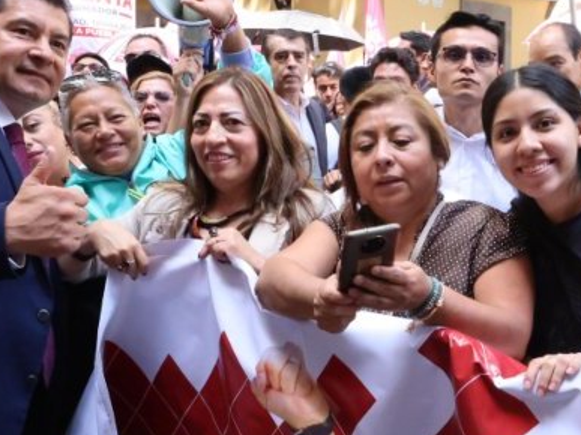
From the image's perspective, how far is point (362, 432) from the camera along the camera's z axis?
2.01 meters

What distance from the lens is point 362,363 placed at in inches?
79.1

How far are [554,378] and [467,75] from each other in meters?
2.56

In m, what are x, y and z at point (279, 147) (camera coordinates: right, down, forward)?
(-0.02, -0.20, 2.85)

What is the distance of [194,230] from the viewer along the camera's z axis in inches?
112

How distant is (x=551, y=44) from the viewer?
13.6 ft

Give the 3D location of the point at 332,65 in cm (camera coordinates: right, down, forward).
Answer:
(45, -153, 963)

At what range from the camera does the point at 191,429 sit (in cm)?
246

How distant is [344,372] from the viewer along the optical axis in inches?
80.6

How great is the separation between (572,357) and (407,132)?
82 cm

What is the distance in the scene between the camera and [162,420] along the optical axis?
2550 millimetres

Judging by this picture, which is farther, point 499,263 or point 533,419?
point 499,263

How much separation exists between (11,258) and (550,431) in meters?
1.13

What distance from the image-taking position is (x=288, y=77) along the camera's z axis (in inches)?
255

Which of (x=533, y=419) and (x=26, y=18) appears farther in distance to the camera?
(x=26, y=18)

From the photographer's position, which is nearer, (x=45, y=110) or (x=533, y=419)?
(x=533, y=419)

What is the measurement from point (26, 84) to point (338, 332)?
0.94m

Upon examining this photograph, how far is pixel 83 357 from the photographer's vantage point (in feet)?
9.49

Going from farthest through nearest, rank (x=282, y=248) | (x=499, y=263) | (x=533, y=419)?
(x=282, y=248) > (x=499, y=263) > (x=533, y=419)

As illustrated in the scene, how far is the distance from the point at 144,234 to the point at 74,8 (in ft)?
18.4

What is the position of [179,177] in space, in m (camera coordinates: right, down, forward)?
(-0.44, -0.15, 3.87)

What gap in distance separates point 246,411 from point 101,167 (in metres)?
1.67

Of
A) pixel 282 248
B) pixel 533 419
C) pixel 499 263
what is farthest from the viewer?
pixel 282 248
